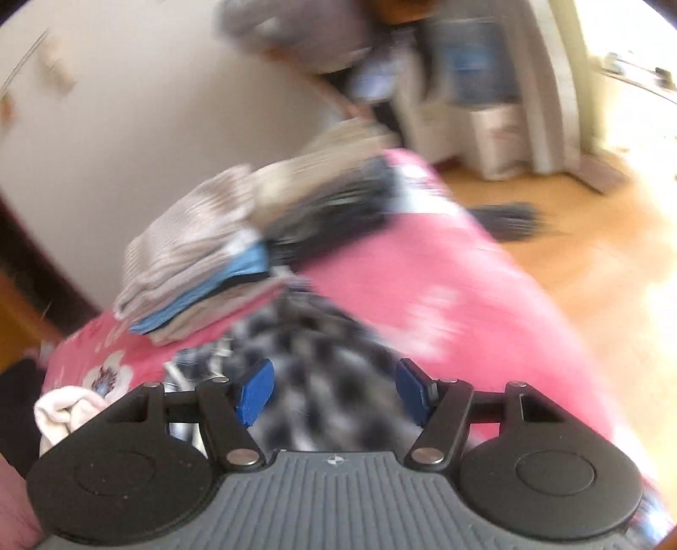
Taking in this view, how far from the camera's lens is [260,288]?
45.8 cm

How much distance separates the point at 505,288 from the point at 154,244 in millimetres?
480

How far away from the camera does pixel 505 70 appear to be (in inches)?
32.62

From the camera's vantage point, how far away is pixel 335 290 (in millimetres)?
423

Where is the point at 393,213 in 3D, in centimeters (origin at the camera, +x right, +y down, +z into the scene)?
(8.5, -11.7, 46.8)

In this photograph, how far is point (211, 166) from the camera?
1224 millimetres

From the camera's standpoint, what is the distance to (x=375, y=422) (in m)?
0.268

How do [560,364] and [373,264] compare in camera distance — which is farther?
[373,264]

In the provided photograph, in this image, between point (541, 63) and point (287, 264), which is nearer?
point (287, 264)

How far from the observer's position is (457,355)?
0.963 feet

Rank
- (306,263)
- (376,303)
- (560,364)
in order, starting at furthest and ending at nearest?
(306,263) → (376,303) → (560,364)

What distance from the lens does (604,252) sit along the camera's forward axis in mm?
792

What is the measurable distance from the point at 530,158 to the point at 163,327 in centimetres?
156.4

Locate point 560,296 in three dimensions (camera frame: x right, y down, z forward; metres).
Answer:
(0.683, 0.024, 0.785)

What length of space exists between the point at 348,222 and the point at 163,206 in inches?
49.34

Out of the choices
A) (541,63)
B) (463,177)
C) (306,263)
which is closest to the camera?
(306,263)

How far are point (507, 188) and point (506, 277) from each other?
1136mm

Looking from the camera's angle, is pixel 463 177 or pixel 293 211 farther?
pixel 463 177

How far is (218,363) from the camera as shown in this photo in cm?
41.2

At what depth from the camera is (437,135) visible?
4.483 ft

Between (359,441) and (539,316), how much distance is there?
0.739 ft

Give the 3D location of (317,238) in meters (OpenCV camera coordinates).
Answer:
(-0.028, -0.071, 0.442)

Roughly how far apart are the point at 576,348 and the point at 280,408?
327 millimetres
